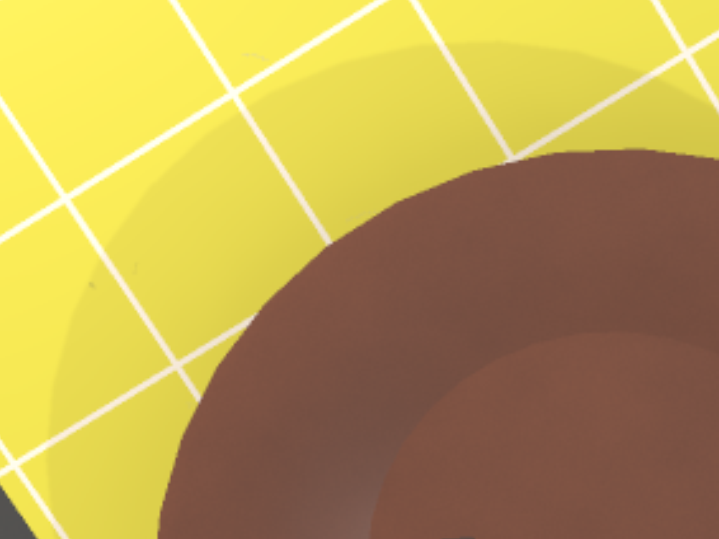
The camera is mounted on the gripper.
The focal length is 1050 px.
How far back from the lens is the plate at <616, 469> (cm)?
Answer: Depth: 21.2 cm.
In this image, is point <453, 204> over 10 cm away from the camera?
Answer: Yes
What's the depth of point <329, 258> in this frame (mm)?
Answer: I'd estimate 197 mm.
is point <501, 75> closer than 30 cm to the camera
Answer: Yes
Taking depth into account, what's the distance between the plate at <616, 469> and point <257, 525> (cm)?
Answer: Approximately 7.1 cm.
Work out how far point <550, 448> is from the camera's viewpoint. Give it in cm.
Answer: The depth is 21.3 cm.
